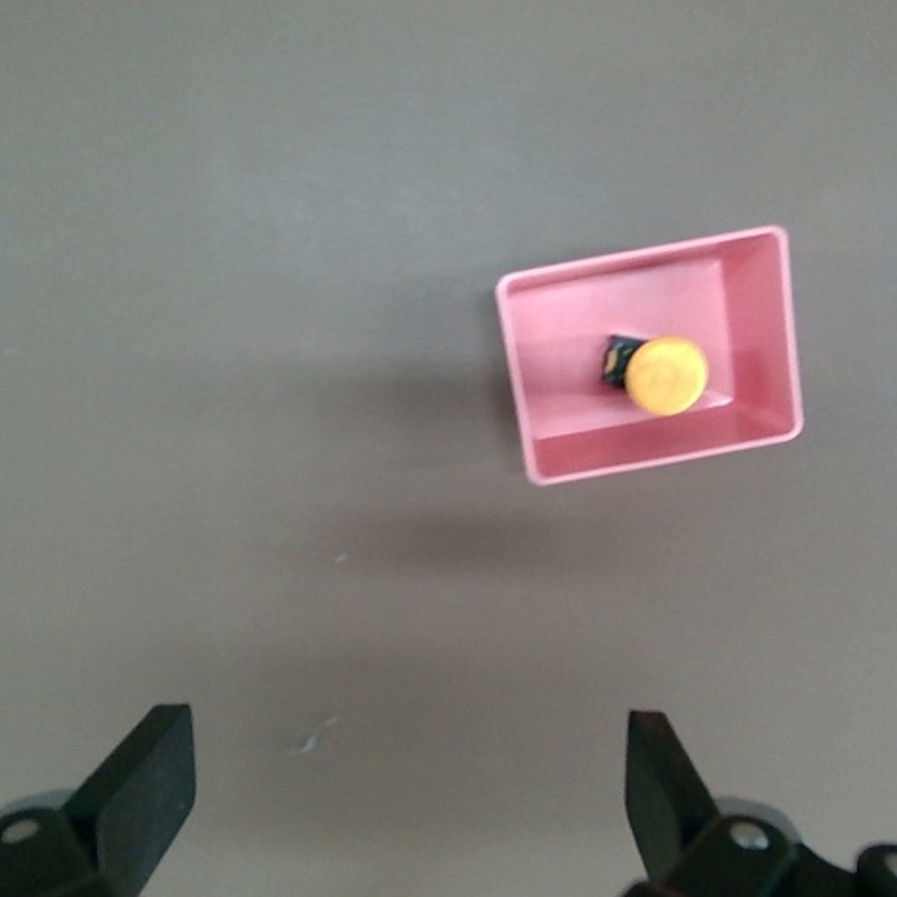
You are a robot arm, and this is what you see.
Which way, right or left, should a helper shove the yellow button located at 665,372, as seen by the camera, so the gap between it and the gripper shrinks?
left
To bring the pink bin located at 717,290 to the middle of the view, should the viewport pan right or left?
right
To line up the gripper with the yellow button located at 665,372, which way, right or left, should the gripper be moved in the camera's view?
right
